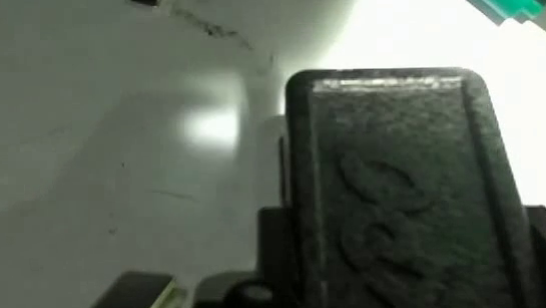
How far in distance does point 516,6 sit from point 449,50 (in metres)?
0.026

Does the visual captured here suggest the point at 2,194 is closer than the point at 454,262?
No

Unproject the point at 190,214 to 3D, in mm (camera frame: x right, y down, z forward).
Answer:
(-29, 21, 255)

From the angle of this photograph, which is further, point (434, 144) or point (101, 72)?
point (101, 72)

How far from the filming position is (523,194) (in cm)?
24.1

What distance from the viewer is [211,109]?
253 millimetres

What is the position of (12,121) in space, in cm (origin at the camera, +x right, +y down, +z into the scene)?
(-9.3, -1.1, 26.5)

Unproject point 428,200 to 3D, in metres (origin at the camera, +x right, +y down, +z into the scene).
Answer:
(0.032, 0.010, 0.152)

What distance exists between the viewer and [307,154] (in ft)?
0.518

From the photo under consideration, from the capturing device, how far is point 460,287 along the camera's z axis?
14.1 cm

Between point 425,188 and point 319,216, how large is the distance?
0.078 ft

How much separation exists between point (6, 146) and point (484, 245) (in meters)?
0.183

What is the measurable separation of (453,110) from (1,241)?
0.571 ft

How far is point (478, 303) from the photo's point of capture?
0.457 ft

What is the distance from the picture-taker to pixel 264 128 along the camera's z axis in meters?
0.251

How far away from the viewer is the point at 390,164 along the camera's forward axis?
0.157m

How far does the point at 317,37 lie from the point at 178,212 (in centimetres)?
7.6

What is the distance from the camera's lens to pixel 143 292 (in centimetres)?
11.7

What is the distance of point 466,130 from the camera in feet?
0.533

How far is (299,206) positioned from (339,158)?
15mm

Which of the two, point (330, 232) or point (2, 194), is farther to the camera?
point (2, 194)
